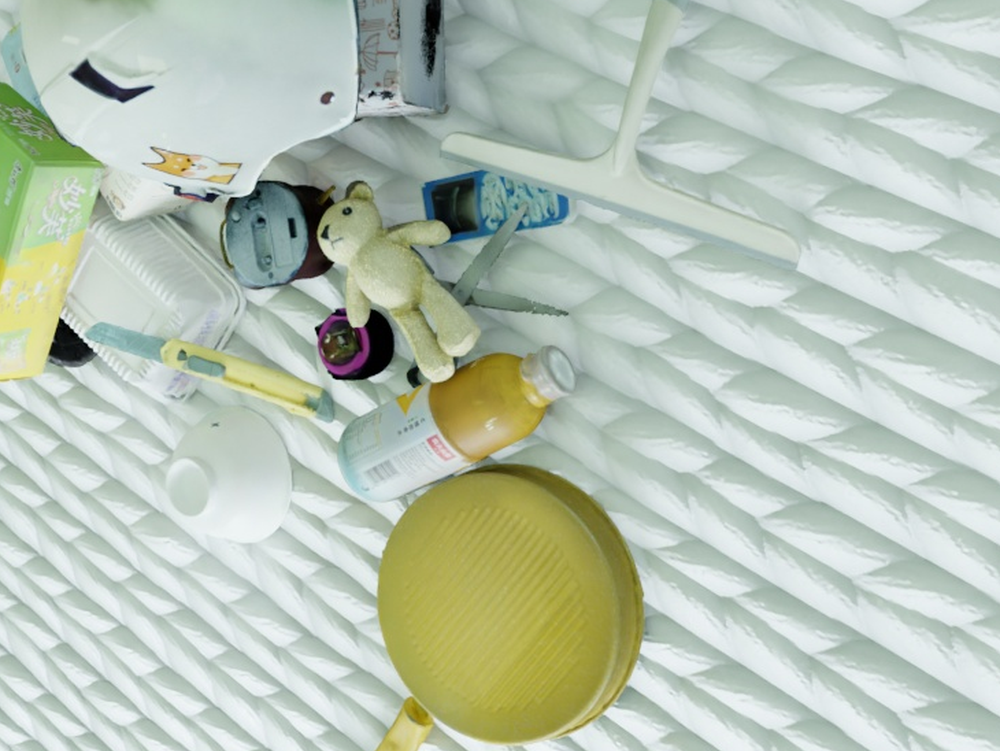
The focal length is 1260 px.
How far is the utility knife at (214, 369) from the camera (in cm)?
101.3
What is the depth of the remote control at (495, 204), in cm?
88.2
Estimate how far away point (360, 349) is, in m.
0.939
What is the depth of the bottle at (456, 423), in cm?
89.5
